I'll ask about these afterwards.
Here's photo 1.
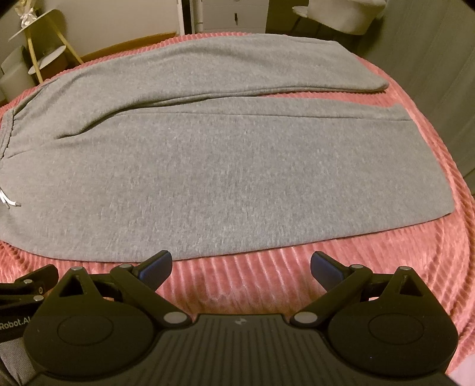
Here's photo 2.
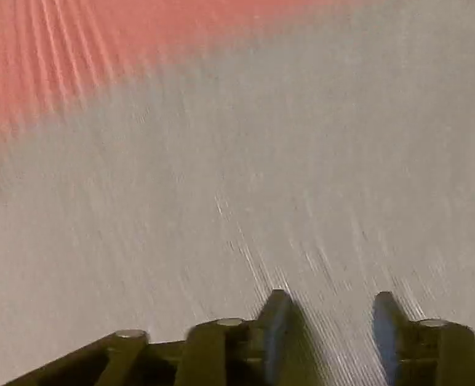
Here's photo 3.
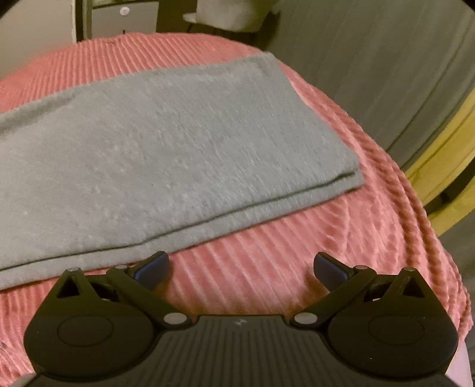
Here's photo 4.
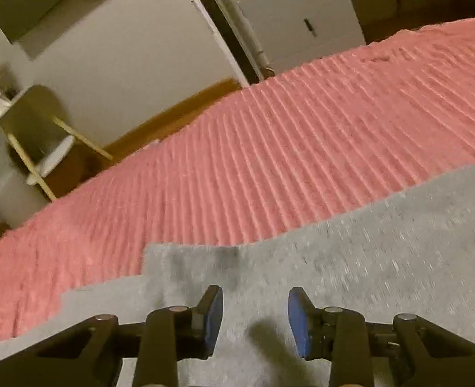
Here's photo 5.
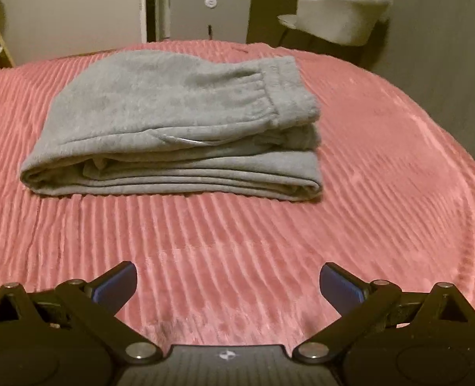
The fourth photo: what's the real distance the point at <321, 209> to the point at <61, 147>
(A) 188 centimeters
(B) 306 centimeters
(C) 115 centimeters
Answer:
(A)
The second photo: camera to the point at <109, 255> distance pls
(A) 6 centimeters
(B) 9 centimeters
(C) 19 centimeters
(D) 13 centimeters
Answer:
(C)
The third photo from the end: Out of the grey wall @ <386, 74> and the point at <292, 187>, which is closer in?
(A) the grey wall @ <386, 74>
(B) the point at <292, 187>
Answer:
(B)
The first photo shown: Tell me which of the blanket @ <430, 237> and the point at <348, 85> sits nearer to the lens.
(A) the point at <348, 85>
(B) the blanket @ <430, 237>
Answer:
(B)
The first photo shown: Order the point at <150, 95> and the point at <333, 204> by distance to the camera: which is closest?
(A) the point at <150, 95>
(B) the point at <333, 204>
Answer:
(B)
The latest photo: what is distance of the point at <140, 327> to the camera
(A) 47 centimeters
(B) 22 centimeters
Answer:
(B)
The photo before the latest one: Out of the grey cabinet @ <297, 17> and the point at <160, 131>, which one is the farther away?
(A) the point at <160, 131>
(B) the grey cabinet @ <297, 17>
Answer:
(A)
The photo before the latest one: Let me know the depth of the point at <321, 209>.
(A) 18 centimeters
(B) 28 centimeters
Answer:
(B)
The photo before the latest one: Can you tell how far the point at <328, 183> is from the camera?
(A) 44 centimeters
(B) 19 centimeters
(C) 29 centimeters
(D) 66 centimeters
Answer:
(C)
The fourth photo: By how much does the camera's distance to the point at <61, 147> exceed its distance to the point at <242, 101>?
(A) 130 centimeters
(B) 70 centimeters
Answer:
(A)
